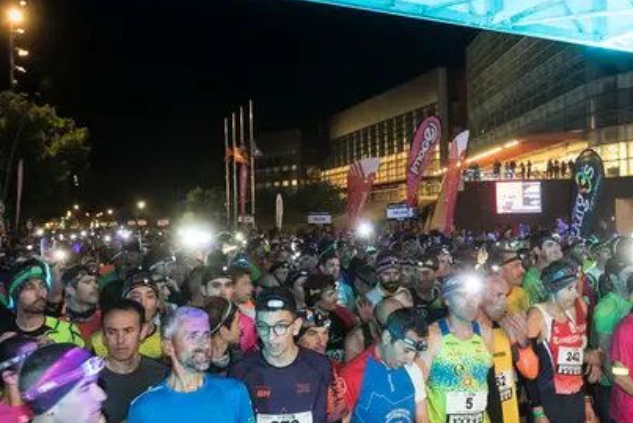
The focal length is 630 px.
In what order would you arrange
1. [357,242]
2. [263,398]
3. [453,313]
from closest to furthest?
[263,398]
[453,313]
[357,242]

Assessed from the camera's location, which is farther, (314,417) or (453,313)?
(453,313)

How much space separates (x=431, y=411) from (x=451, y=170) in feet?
34.3

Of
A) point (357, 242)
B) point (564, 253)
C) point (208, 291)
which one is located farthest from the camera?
point (357, 242)

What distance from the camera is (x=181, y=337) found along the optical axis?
3184 millimetres

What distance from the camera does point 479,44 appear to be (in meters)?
70.9

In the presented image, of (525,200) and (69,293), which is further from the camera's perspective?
(525,200)

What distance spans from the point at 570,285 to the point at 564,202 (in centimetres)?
2376

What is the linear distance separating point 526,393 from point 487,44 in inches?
2659

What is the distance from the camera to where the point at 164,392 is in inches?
128

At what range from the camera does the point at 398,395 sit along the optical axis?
3.94 meters

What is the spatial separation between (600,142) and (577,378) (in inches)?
1569

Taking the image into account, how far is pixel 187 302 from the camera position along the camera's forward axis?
7514 mm

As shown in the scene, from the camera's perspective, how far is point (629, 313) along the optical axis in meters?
5.34

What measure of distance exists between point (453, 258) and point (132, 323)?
7838 millimetres

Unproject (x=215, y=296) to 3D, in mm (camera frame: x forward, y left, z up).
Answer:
(5285, 850, -713)

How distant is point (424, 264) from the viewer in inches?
314

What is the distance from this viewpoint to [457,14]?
6496mm

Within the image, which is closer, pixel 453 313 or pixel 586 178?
pixel 453 313

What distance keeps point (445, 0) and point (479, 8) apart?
0.42 m

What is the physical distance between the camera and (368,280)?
734 centimetres

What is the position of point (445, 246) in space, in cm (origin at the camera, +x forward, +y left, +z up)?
(1352, -275, -73)

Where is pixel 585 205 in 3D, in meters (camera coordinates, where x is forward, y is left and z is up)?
(11.75, -4.96, 0.12)
